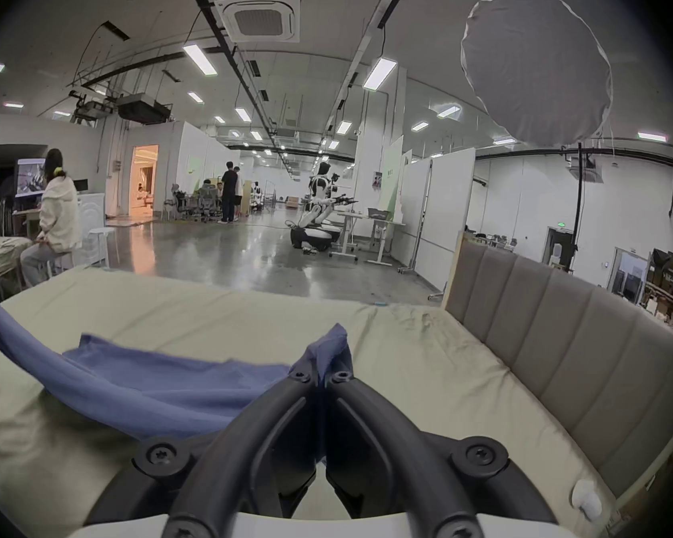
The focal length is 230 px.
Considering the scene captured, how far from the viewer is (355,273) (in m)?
3.098

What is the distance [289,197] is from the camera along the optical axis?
7234mm

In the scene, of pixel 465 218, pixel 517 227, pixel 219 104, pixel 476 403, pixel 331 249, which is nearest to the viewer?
pixel 476 403

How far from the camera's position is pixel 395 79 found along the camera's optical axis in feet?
15.995

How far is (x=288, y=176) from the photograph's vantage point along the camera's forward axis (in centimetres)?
722.2

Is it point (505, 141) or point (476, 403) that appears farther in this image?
point (505, 141)

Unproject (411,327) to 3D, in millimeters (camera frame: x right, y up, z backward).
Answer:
(283, -218, -806)

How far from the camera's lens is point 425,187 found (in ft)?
10.232

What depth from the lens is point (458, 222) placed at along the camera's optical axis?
7.674 ft

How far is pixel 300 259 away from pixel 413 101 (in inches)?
264.16

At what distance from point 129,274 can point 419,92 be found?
8.382 meters

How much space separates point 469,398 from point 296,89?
9012 mm

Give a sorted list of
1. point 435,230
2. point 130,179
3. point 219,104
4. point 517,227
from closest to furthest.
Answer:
point 435,230 < point 130,179 < point 219,104 < point 517,227

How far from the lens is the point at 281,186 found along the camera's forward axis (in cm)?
721.9

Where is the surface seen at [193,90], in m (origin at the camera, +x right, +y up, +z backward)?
(-5.088, 6.575, -5.450)

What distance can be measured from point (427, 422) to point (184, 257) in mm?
3307

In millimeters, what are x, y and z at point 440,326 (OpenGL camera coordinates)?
(422, -229, -844)

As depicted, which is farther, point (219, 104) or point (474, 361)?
point (219, 104)

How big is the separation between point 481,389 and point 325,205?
3.694 meters

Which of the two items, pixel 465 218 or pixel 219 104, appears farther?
pixel 219 104

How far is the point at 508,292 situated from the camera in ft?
2.107

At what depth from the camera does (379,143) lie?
5470mm

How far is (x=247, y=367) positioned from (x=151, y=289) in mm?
608
